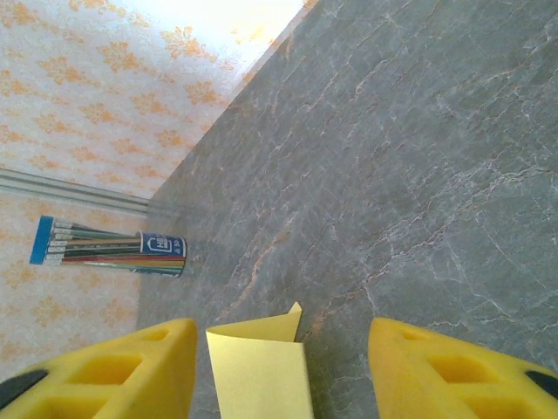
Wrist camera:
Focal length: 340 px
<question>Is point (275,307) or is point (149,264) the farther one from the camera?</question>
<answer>Probably point (149,264).</answer>
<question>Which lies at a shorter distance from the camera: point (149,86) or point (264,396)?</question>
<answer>Point (264,396).</answer>
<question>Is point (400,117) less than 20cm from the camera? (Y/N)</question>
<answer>N</answer>
